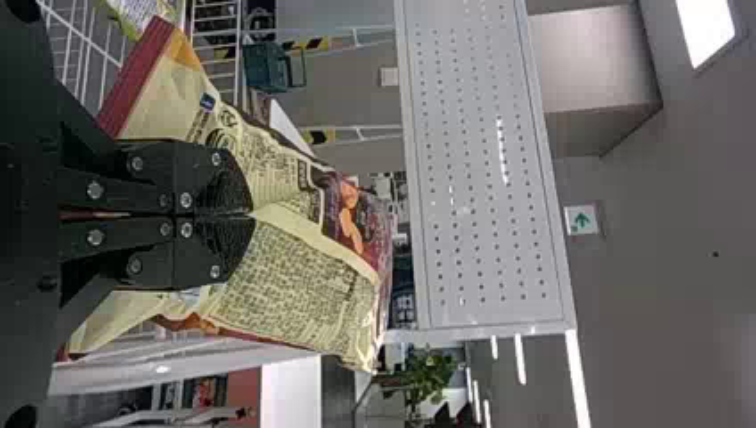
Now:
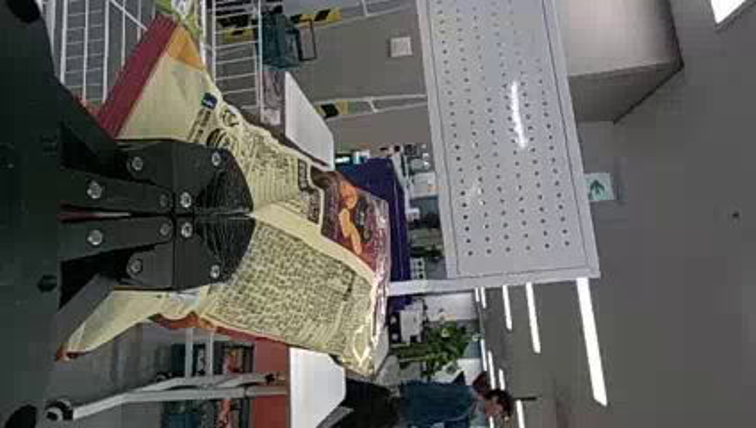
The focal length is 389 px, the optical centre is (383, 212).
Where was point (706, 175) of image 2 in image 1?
[687, 213]
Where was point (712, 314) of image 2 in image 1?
[695, 353]
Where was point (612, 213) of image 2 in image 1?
[597, 245]
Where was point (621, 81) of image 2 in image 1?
[604, 118]
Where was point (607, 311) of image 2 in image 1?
[591, 345]
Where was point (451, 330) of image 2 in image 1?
[437, 359]
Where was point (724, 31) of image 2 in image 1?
[700, 76]
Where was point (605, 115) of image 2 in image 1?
[591, 149]
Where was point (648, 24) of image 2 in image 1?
[629, 65]
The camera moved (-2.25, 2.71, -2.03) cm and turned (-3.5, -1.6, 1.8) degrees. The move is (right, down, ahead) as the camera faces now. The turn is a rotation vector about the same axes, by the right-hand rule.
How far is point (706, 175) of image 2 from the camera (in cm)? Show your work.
In image 1: (687, 213)
Lens distortion: small
Without the rotation = (687, 213) rotated by (3.5, 1.6, -1.8) degrees = (705, 179)
Parallax in y = 179 − 175 = 4 px, too small to triangulate
Depth ≈ 202.2 cm
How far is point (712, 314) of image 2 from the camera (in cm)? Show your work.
In image 1: (695, 353)
Lens distortion: small
Without the rotation = (695, 353) rotated by (3.5, 1.6, -1.8) degrees = (711, 320)
Parallax in y = 320 − 314 = 6 px, too small to triangulate
Depth ≈ 207.4 cm
